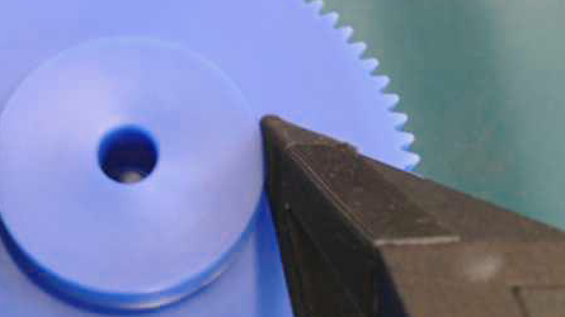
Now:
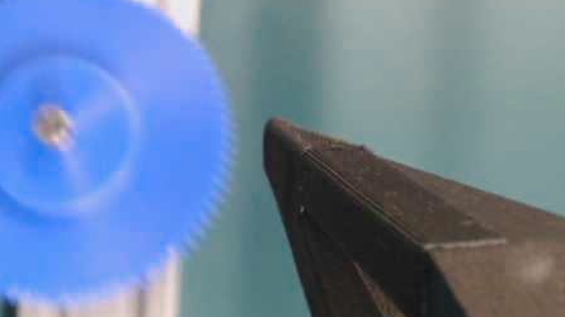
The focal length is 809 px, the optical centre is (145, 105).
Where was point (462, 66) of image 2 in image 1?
out of view
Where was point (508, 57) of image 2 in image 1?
out of view
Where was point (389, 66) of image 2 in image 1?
out of view
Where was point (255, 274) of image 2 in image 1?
hidden
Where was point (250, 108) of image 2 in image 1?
[426, 23]
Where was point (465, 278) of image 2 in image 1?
on the gripper
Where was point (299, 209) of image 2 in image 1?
on the gripper
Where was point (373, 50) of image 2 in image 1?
out of view
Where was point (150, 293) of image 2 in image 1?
out of view
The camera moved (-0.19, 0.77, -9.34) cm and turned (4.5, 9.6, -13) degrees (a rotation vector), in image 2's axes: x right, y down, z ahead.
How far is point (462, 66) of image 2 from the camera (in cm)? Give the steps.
Match in image 1: out of view, so can't triangulate
Depth ≈ 32.4 cm
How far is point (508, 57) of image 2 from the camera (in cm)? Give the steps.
Match in image 1: out of view, so can't triangulate
Depth ≈ 32.3 cm
